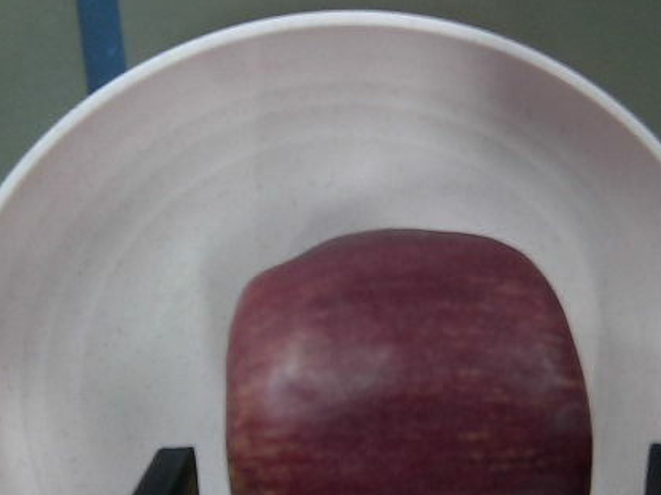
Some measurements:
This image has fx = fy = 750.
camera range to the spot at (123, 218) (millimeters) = 181
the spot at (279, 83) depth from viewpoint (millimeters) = 173
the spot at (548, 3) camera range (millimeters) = 185
